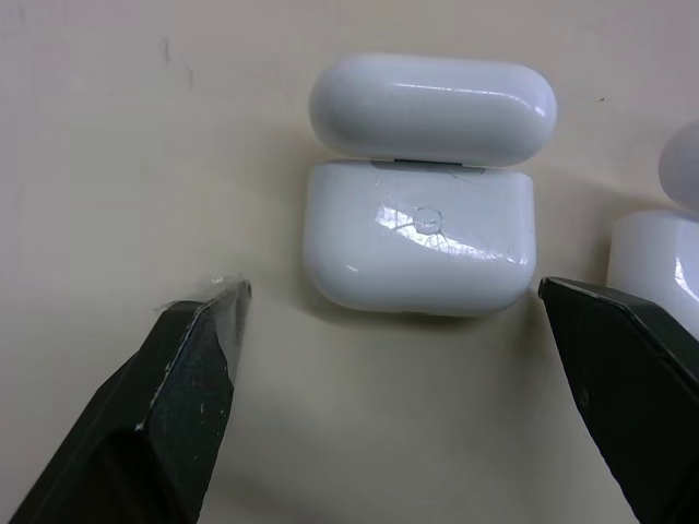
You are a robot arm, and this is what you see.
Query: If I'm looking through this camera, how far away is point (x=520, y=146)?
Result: Its depth is about 3.3 inches.
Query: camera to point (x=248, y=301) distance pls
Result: 3.8 inches, roughly.
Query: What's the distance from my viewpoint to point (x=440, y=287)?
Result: Roughly 3.4 inches from the viewpoint.
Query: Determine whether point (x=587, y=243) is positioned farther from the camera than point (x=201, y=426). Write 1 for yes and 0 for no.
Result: 1
